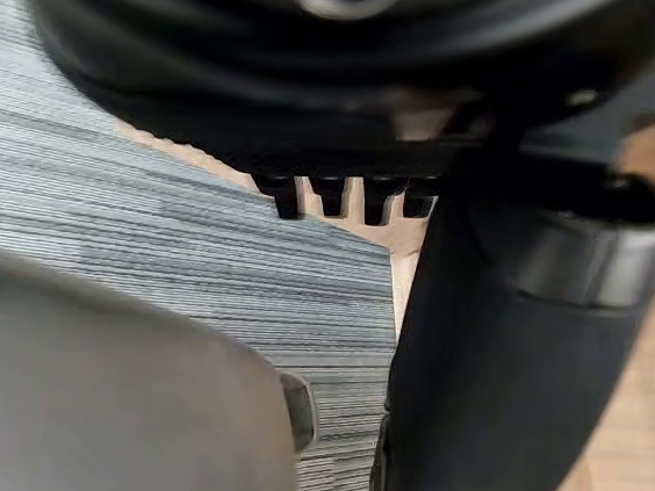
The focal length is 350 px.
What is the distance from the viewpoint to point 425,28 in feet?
0.13

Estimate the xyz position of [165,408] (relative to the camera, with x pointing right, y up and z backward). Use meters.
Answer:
(-0.054, -0.055, -0.117)

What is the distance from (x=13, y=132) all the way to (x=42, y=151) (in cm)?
3.6

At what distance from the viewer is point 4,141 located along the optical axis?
442 mm

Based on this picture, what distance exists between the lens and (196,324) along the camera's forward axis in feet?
0.48

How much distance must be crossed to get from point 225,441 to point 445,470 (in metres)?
0.10

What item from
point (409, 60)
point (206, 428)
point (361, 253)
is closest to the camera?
point (409, 60)

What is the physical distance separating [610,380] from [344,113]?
5.2 cm

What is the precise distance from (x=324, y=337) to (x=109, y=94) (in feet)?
1.60

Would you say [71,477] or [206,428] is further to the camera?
[206,428]

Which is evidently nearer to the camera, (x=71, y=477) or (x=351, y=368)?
(x=71, y=477)

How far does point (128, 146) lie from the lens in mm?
500

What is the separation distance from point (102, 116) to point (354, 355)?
0.48 meters

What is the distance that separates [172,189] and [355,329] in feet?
1.09

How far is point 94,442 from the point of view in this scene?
4.08 inches

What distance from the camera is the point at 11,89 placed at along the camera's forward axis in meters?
0.47

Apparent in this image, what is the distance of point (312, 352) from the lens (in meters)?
0.50

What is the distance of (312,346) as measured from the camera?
503mm

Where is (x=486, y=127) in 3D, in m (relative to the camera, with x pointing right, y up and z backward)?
(0.022, 0.017, -0.049)

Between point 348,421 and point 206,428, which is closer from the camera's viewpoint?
point 206,428

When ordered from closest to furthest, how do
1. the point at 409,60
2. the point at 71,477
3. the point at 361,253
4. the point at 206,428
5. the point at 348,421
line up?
the point at 409,60, the point at 71,477, the point at 206,428, the point at 348,421, the point at 361,253

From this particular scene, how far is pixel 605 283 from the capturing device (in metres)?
0.04

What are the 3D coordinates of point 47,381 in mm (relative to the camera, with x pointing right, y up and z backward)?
(-81, -40, -104)
